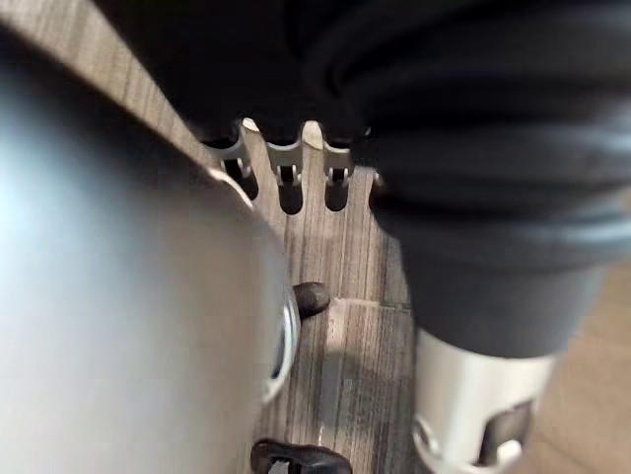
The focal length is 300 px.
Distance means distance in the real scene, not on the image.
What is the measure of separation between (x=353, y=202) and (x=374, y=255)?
0.370 feet

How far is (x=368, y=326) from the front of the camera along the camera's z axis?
57.8 cm

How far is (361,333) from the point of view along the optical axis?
578 mm

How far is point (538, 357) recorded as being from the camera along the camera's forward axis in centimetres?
6.1

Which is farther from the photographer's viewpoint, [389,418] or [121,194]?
[389,418]

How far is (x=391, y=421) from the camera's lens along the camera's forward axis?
564 millimetres

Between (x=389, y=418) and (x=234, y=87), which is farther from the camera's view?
(x=389, y=418)

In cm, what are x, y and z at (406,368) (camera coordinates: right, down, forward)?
(15.9, 23.3, 57.3)

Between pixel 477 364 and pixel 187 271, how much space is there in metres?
0.07

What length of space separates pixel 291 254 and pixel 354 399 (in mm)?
301

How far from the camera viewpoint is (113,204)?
6.4 cm

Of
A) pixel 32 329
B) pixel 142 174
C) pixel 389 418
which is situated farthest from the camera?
pixel 389 418

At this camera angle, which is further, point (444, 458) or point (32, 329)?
point (444, 458)

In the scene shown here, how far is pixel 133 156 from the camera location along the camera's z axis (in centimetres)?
7.0

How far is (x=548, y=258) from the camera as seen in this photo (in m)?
0.05

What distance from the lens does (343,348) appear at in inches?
22.65

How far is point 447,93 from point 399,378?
23.82 inches

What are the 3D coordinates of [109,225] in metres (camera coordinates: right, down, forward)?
(-0.045, -0.004, 0.063)

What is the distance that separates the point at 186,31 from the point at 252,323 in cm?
7.9

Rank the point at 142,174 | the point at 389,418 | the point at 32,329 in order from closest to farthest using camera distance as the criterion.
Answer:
the point at 32,329
the point at 142,174
the point at 389,418

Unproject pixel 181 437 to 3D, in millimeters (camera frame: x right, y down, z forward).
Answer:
(-34, 45, 71)

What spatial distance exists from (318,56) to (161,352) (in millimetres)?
70

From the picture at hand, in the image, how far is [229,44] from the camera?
63 millimetres
